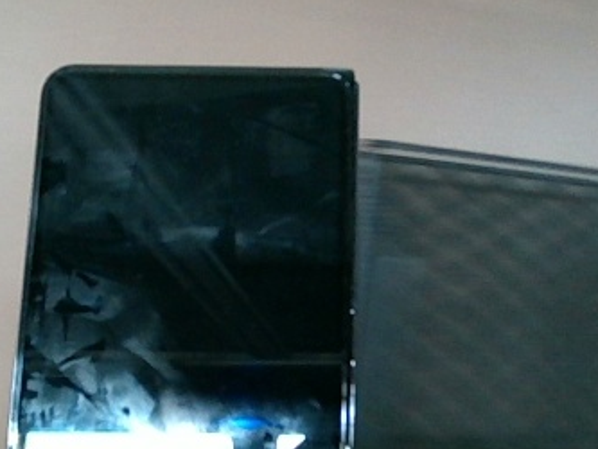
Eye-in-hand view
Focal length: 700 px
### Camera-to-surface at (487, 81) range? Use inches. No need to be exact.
17 inches.

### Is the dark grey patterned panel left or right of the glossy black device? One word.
Right

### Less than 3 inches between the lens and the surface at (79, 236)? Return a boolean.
False

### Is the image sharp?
No, the image is soft and grainy.

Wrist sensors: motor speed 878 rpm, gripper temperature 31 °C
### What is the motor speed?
The motor speed is 878 rpm.

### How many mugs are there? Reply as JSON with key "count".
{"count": 0}

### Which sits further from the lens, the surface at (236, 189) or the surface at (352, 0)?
The surface at (352, 0).

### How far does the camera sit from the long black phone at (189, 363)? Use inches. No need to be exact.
5 inches.

